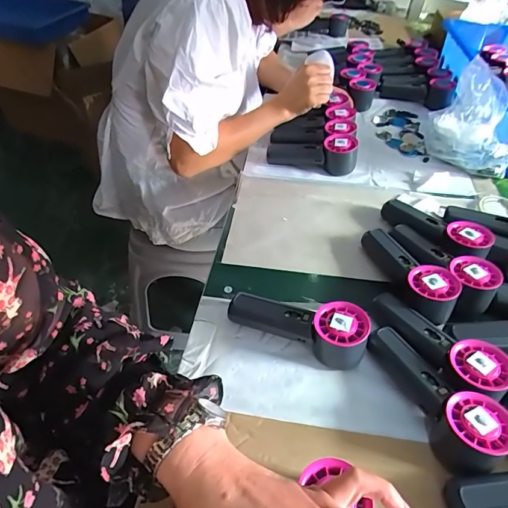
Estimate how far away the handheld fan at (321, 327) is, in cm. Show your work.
Opposite edges: (235, 295), (363, 356)
Physical size ≈ 16.0 cm
Size in pixels = √((363 - 235)² + (356 - 295)²) = 142 px
Focal length ≈ 400 px
Depth = focal length · physical size / size in pixels = 400 · 16.0 / 142 = 45.1 cm
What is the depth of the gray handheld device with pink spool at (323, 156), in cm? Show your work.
Opposite edges: (266, 155), (357, 155)
Physical size ≈ 16.1 cm
Size in pixels = 357 - 266 = 91 px
Depth = focal length · physical size / size in pixels = 400 · 16.1 / 91 = 70.8 cm
